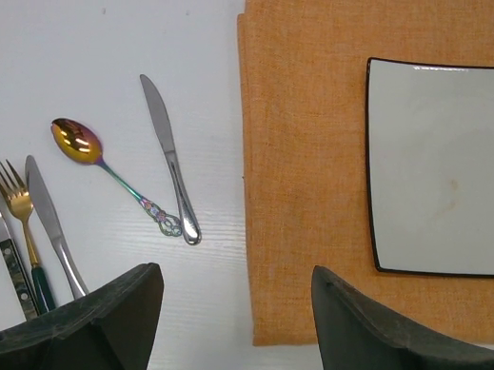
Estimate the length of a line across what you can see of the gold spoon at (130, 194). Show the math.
Real span ≈ 16.0 cm
Edges: (55, 119), (172, 236)
Span in pixels = √((172 − 55)² + (236 − 119)²) = 165 px
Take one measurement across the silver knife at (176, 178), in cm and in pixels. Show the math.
Real span ≈ 18.3 cm
Edges: (150, 79), (195, 245)
Span in pixels = √((195 − 150)² + (245 − 79)²) = 172 px
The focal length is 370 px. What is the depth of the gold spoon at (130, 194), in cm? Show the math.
Distance from the camera = focal length × real span ÷ span in pixels = 370 × 16.0 ÷ 165 = 35.9 cm
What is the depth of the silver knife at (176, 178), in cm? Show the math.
Distance from the camera = focal length × real span ÷ span in pixels = 370 × 18.3 ÷ 172 = 39.4 cm
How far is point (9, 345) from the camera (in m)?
0.067
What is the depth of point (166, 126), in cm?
38.3
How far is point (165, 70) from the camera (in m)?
0.394
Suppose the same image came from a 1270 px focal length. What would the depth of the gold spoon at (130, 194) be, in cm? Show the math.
Distance from the camera = focal length × real span ÷ span in pixels = 1270 × 16.0 ÷ 165 = 123.2 cm
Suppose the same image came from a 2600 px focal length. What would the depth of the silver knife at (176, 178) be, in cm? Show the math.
Distance from the camera = focal length × real span ÷ span in pixels = 2600 × 18.3 ÷ 172 = 276.6 cm
